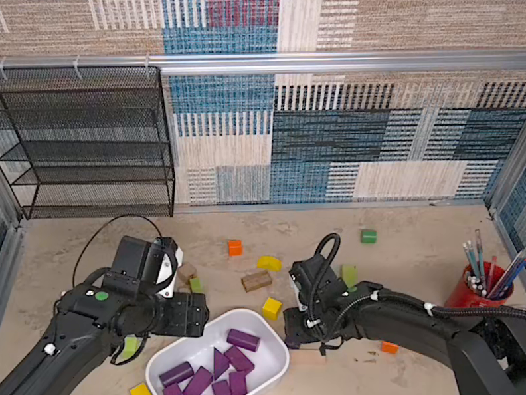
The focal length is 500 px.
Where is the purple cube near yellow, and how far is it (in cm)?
(221, 390), 91.7 cm
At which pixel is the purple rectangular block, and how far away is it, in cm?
(201, 379), 93.5 cm
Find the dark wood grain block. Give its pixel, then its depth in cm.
(261, 278), 108.9 cm
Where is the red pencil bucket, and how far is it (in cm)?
(485, 285), 98.4 cm
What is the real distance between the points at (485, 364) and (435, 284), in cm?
62.7
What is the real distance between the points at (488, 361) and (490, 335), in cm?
5.2
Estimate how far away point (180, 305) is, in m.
0.74
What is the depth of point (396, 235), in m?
1.18
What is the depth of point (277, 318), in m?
1.02
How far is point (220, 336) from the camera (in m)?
0.99
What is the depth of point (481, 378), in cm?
51.1
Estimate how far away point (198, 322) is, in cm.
75.1
